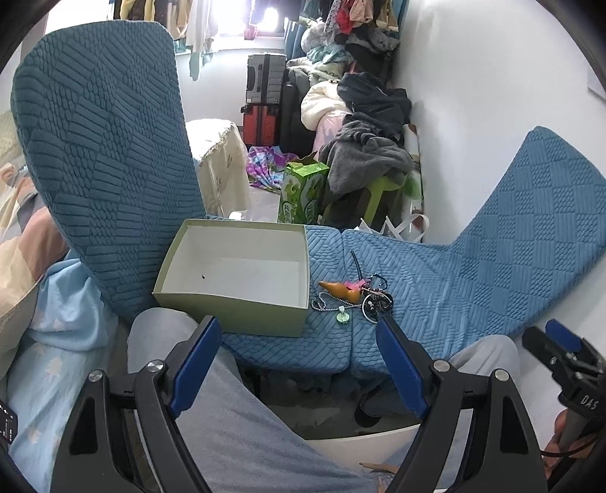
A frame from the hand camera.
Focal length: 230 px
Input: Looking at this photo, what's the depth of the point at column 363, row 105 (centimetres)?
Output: 94.8 centimetres
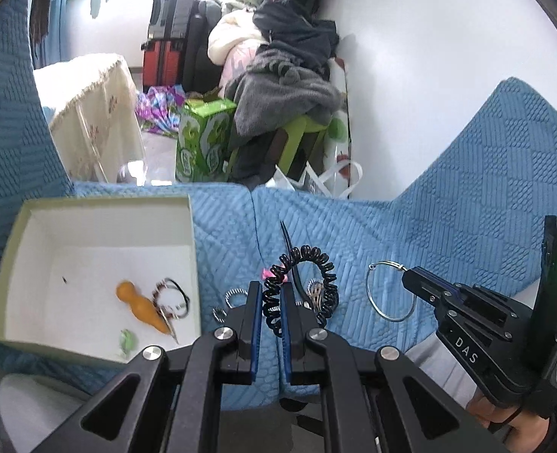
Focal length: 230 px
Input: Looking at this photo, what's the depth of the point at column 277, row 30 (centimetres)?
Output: 71.2 centimetres
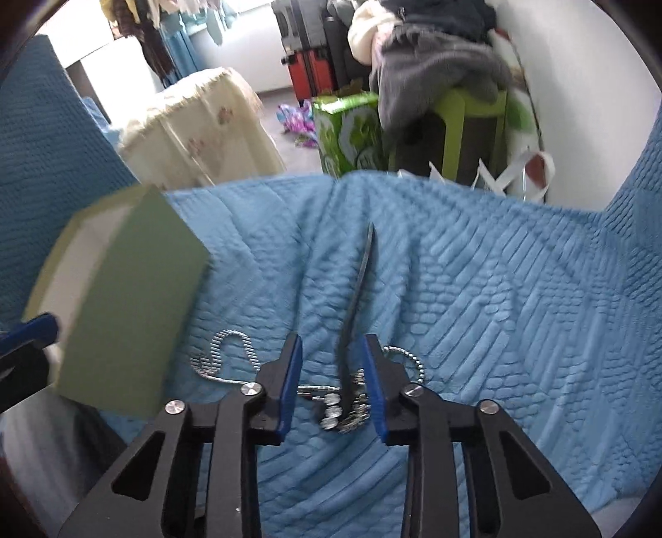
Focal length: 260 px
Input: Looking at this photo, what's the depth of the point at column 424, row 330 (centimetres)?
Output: 17.6 centimetres
